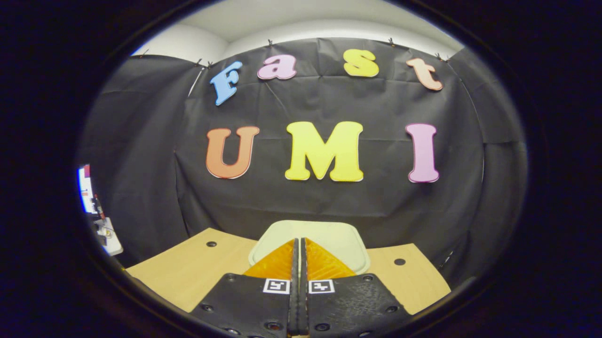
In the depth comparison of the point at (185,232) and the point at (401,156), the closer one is the point at (401,156).
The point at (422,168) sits 509 mm from the camera.
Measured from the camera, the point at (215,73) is 682 mm away.
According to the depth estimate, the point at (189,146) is 700 mm from the camera.
